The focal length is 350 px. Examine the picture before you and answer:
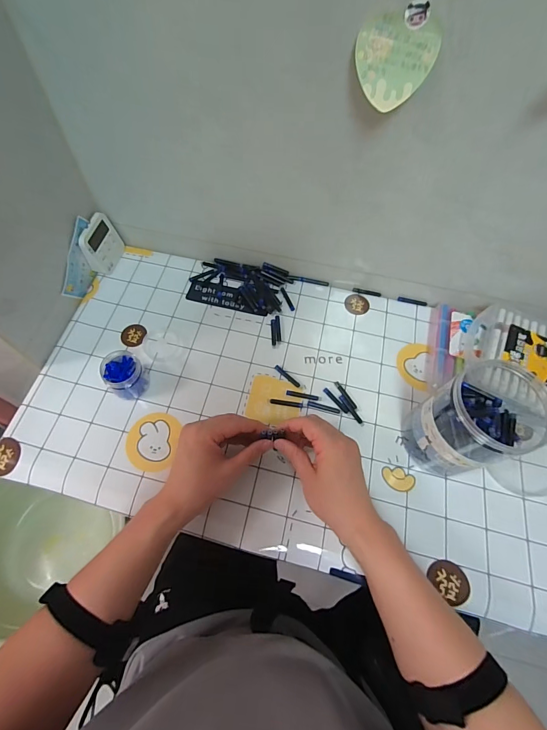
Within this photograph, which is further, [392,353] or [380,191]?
[392,353]

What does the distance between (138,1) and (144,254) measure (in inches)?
13.50

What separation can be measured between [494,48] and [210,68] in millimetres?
282

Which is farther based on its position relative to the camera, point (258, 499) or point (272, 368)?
point (272, 368)

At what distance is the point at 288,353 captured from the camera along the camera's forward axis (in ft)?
1.797

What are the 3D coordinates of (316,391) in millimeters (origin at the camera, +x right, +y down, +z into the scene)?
(61, 38, 521)

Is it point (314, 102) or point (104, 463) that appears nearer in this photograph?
point (314, 102)

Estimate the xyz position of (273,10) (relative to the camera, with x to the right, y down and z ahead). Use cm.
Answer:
(-0.1, -34.2, 32.8)

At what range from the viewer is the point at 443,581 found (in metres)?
0.435

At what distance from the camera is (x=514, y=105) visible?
34.1 cm

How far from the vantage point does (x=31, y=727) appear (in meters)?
0.293

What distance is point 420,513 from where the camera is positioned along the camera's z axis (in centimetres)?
46.6

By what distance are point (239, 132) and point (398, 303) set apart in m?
0.362

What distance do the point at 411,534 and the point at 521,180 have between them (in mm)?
432

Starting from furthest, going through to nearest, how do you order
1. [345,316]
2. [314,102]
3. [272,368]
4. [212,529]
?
[345,316] → [272,368] → [212,529] → [314,102]

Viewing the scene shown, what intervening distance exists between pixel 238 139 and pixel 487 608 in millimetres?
650

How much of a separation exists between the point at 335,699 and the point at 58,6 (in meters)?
0.742

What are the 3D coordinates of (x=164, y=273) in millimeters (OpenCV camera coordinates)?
(-193, -162, 601)

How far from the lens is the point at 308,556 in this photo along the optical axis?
43.8 cm

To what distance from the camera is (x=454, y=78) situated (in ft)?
1.076

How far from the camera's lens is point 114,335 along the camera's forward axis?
541mm

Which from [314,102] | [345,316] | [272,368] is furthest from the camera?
[345,316]

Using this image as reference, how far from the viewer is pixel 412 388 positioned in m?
0.540
